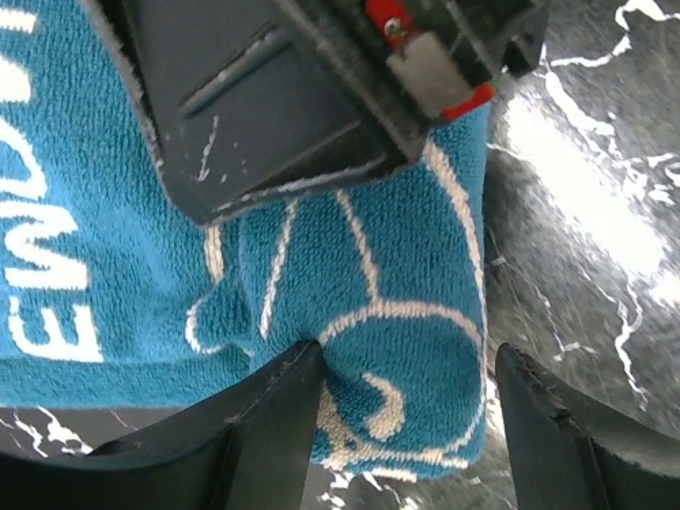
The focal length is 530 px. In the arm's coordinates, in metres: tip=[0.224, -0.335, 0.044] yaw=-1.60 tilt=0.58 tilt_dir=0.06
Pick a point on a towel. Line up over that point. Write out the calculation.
Towel: at (116, 305)
Spot straight below the gripper: (408, 359)
Gap right in the picture ≈ -0.088 m
Gap up in the picture ≈ 0.011 m
Picture right, in the arm's axes = (cos(yaw), sin(yaw)) = (cos(-1.60), sin(-1.60)) = (-0.029, -1.000)
Picture up, in the arm's axes = (-sin(yaw), cos(yaw)) = (1.000, -0.029)
Move = gap right × picture right + gap up × picture up = -0.088 × (-0.029, -1.000) + 0.011 × (1.000, -0.029) = (0.014, 0.088) m
New position = tip + move = (0.224, -0.335) + (0.014, 0.088) = (0.238, -0.247) m
Distance to move = √(0.014² + 0.088²) = 0.089 m
Lined up before moving (within 0.02 m)? 0.089 ≥ 0.02, so no
